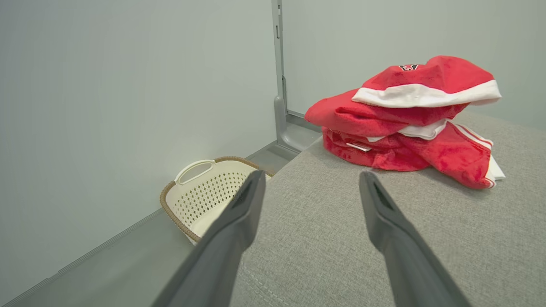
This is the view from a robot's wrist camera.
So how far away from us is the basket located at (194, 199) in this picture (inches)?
The basket located at (194, 199) has a depth from the camera of 26.3 in.

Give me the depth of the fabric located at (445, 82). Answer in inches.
From the lens, the fabric located at (445, 82) is about 10.8 in away.

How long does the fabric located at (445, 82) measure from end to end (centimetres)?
Measured along its longest side, the fabric located at (445, 82) is about 14.9 cm.

